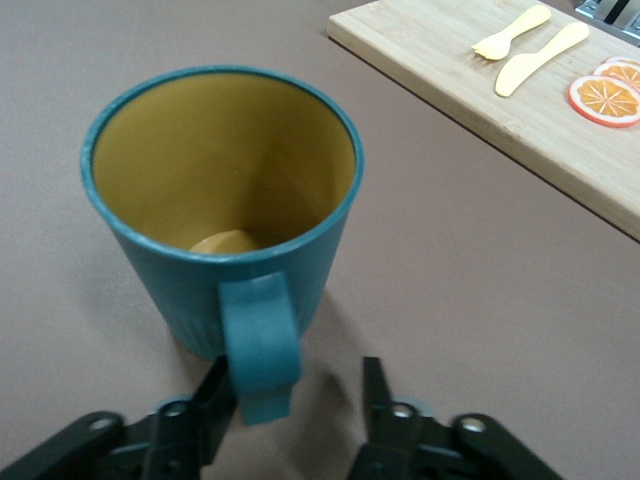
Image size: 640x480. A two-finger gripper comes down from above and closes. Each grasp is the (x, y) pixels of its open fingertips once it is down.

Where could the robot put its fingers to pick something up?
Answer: [[97, 260], [358, 196]]

